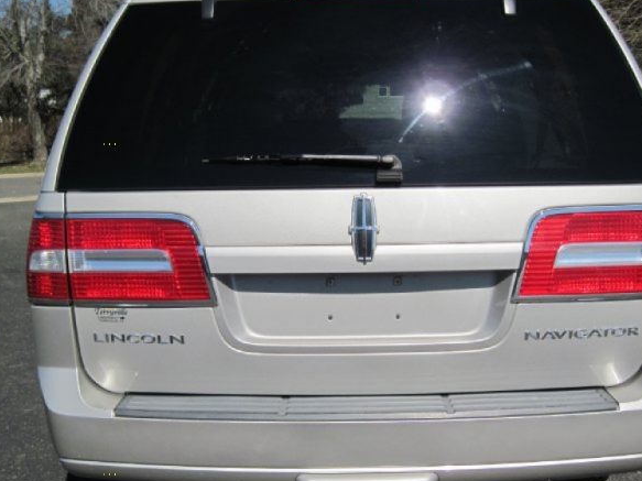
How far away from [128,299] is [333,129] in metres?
0.79

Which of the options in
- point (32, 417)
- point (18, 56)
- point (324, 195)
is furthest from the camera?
point (18, 56)

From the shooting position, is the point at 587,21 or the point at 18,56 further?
the point at 18,56

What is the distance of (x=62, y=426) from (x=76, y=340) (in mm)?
262

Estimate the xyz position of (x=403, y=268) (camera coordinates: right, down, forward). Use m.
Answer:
(0.24, 0.08, 2.45)

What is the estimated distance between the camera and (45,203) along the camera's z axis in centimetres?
256

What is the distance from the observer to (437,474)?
2.45m

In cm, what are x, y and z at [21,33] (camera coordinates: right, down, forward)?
(-1185, -819, 3391)

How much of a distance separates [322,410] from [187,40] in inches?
49.7

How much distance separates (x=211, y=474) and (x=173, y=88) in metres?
1.20

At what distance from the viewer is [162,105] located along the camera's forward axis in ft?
8.73

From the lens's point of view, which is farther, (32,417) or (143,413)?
(32,417)

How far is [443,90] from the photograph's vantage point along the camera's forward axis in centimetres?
265

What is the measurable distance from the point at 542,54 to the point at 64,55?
36885 mm

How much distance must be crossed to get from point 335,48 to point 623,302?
3.87 feet

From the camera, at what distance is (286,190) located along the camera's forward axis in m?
2.45

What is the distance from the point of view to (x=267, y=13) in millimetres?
2756

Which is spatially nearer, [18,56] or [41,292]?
[41,292]

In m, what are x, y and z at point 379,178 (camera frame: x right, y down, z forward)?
(0.17, -0.18, 2.44)

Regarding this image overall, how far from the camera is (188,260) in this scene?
247 centimetres

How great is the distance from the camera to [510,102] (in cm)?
268

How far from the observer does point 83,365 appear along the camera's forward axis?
2.56m

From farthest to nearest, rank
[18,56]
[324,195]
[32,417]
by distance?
[18,56], [32,417], [324,195]
